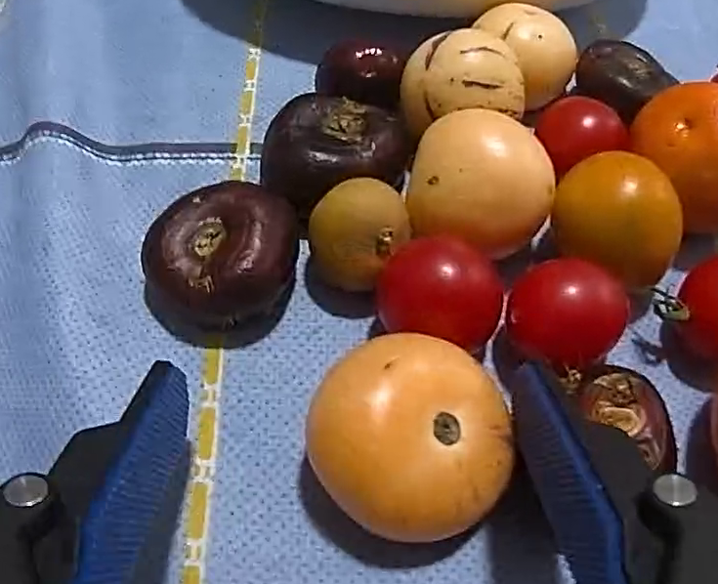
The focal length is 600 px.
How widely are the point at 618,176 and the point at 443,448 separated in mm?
85

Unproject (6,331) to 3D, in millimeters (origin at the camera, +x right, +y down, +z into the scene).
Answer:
(-101, 14, 152)

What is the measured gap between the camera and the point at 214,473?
0.441 feet

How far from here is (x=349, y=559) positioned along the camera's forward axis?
0.404 feet

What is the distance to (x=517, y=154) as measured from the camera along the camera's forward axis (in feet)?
0.481

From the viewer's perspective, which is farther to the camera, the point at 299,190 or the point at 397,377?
the point at 299,190

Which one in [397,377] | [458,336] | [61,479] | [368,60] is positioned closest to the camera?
[61,479]

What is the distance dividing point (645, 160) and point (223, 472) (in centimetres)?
13.4

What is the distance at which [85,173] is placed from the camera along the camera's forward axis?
0.184 meters

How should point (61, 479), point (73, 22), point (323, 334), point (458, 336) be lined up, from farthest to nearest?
point (73, 22)
point (323, 334)
point (458, 336)
point (61, 479)

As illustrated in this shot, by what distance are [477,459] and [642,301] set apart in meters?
0.082

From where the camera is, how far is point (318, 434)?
11.6 centimetres

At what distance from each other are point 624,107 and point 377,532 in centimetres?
15.9

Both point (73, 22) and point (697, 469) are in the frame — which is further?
point (73, 22)

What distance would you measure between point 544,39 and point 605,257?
87 millimetres

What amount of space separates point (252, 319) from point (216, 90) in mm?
103

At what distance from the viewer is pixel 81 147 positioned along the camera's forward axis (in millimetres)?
189

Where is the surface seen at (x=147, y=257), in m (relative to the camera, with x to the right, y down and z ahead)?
(-0.055, -0.008, 0.150)

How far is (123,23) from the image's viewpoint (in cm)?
24.2

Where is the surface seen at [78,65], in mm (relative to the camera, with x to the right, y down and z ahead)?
(-117, -92, 218)

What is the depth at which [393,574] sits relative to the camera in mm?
121

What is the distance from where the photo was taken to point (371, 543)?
0.412 ft

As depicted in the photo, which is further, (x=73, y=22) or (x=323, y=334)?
(x=73, y=22)
